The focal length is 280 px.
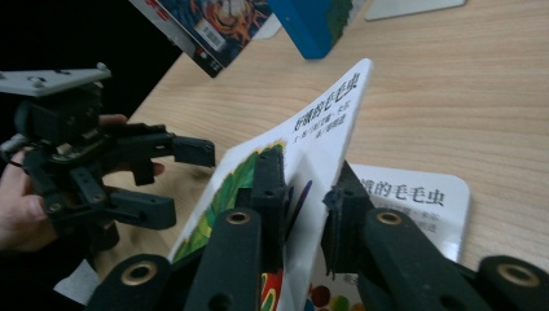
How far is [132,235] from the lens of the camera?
0.299 metres

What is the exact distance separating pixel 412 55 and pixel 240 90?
193 millimetres

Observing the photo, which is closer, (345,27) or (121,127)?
(121,127)

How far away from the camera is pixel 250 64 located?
35.6 cm

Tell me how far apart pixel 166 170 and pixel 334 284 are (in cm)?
26.7

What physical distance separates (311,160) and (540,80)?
131 millimetres

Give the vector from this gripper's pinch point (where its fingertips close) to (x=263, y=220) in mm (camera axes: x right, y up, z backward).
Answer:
(-12, -12, 33)

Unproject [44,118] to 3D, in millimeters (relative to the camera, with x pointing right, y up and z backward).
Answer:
(-157, 25, -191)

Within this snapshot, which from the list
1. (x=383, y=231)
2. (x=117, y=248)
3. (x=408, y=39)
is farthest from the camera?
(x=117, y=248)

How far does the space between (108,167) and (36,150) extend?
4.7 cm

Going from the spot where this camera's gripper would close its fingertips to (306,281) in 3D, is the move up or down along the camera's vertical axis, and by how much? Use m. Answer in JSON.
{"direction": "down", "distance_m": 0.028}

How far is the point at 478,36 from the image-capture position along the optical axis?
17.7cm

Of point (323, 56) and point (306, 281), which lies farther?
point (323, 56)

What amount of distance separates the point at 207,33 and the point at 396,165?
1.030 ft

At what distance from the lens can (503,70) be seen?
155 millimetres

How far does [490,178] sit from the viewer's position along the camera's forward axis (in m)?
0.130

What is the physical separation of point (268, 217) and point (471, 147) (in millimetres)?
123

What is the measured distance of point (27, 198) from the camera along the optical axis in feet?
0.640

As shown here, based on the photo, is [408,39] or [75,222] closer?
[75,222]

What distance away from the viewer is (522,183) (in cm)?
12.2

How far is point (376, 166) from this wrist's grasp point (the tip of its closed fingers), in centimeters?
7.8

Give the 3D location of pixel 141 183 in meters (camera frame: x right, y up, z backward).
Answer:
(-0.125, -0.027, -0.265)

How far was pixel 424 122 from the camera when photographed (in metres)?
0.167

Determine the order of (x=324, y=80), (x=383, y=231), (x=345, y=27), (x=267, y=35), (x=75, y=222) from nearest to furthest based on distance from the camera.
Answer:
(x=383, y=231), (x=75, y=222), (x=324, y=80), (x=345, y=27), (x=267, y=35)

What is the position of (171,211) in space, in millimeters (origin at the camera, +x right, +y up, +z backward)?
(-65, -36, -178)

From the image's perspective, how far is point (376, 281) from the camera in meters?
0.069

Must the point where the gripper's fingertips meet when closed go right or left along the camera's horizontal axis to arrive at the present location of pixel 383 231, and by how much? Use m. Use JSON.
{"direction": "right", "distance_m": 0.017}
